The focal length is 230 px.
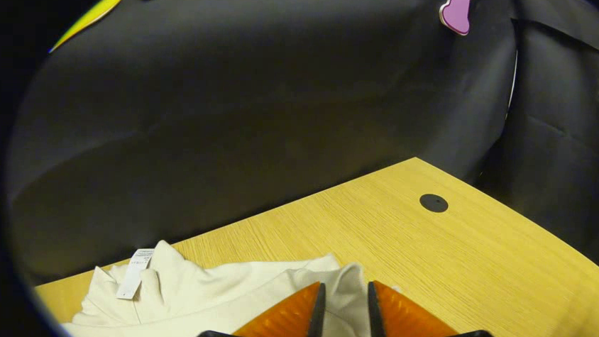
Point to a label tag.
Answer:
[135,273]

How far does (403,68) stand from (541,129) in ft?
1.749

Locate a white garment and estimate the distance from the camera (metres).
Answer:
(197,301), 0.175 metres

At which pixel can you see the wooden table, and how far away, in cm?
(467, 252), 21.6 cm

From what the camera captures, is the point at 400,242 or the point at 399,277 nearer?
the point at 399,277

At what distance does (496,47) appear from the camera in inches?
13.82

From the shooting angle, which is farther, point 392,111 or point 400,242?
point 392,111

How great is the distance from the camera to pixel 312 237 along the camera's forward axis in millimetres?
277

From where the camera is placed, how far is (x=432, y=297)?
16.9 centimetres

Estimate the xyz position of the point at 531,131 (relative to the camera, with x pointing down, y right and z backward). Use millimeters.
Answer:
(-158, 658, -397)

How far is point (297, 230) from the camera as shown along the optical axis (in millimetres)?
292

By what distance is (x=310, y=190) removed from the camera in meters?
0.341

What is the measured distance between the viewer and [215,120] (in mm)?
218

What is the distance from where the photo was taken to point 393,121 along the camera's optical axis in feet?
1.126

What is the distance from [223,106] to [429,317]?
0.247m

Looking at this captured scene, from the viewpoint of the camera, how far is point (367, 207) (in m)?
0.320

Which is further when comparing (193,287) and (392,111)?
(392,111)

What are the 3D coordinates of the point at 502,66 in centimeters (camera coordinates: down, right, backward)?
(-36.6, 53.5, -38.6)

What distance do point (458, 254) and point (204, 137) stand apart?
339mm

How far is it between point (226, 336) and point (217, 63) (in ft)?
0.740
